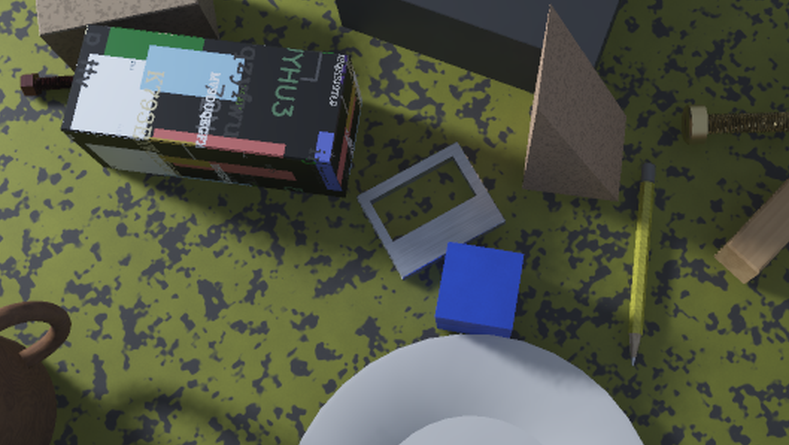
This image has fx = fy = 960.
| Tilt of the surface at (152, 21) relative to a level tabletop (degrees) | 89 degrees |
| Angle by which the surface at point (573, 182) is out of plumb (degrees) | 0 degrees |
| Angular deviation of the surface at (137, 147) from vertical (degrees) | 0 degrees |
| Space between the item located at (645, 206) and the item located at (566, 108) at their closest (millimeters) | 12 mm |
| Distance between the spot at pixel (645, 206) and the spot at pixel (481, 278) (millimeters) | 110 mm |
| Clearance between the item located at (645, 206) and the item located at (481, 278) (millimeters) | 63 mm |
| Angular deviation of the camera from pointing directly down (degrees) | 16 degrees |
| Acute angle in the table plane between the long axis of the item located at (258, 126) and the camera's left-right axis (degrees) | 9 degrees |
